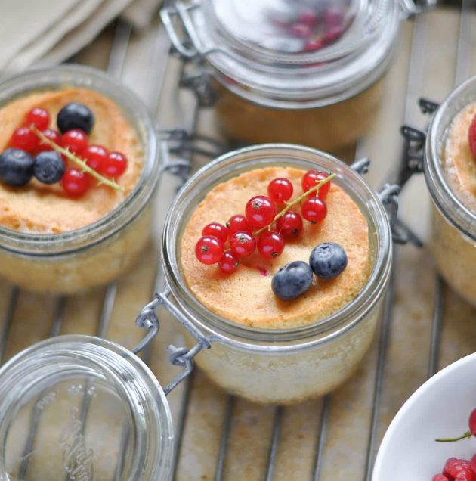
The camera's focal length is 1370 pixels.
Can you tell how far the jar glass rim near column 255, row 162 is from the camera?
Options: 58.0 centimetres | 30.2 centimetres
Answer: 58.0 centimetres
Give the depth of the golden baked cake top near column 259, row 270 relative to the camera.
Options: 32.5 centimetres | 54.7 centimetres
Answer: 54.7 centimetres
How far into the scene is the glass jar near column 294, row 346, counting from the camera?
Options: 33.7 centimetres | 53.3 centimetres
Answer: 53.3 centimetres
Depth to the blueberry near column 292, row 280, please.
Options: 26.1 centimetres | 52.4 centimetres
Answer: 52.4 centimetres
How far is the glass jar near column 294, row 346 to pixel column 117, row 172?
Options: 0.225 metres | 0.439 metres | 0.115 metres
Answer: 0.115 metres
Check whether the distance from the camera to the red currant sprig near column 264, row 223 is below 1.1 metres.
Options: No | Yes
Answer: Yes
